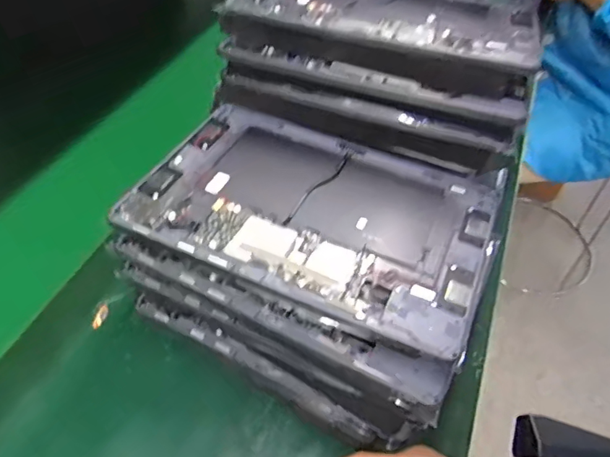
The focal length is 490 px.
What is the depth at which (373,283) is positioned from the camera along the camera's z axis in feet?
1.087

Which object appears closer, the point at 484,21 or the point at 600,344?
the point at 484,21

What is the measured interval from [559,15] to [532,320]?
760 mm

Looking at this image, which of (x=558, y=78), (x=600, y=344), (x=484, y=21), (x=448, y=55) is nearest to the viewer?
(x=448, y=55)

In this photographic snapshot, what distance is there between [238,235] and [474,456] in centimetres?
100.9

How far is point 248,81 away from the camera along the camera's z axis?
1.438 ft

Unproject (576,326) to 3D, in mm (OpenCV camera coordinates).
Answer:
(725, 262, 1309)

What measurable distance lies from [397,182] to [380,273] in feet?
0.337

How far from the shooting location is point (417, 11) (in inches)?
19.84

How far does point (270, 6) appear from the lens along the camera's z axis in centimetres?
42.4

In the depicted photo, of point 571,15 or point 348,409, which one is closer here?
point 348,409

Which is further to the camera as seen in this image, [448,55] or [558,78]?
[558,78]

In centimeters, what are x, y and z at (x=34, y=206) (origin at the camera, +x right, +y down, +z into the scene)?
(-31.4, -2.5, 57.6)

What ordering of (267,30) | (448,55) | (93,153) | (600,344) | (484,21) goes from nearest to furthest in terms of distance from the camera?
(448,55) → (267,30) → (484,21) → (93,153) → (600,344)

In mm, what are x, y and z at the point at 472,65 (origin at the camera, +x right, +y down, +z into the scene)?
(128, -124, 374)

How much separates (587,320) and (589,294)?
0.229 ft

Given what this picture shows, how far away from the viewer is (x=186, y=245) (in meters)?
0.340

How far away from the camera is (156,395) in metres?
0.414

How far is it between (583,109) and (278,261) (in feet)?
2.778

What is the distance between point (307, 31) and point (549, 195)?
1323 mm

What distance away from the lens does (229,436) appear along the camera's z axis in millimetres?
400

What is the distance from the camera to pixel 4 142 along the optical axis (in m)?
0.915

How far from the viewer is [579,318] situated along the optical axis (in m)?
1.310
